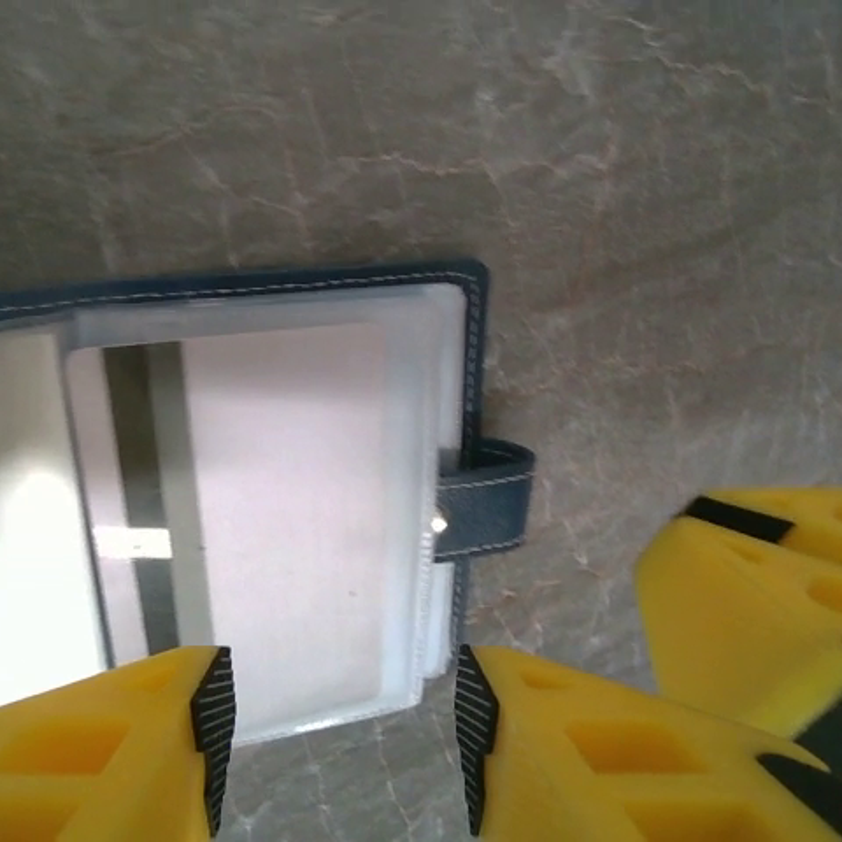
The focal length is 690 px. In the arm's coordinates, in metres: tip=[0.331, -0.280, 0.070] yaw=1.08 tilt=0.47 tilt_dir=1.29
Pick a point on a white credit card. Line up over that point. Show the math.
White credit card: at (283, 509)
Spot straight below the gripper: (240, 531)
Error right in the image ~ 0.009 m
Error up in the image ~ 0.002 m
Image right, in the arm's axes = (cos(yaw), sin(yaw)) = (cos(1.08), sin(1.08)) = (0.471, 0.882)
Image up, in the arm's axes = (-sin(yaw), cos(yaw)) = (-0.882, 0.471)
Move = error right * image right + error up * image up = 0.009 * (0.471, 0.882) + 0.002 * (-0.882, 0.471) = (0.002, 0.009) m
Goal = tip + move = (0.331, -0.280) + (0.002, 0.009) = (0.333, -0.271) m
Length of the move = sqrt(0.002**2 + 0.009**2) = 0.009 m
Lined up before moving (within 0.02 m)? 0.009 < 0.02, so yes
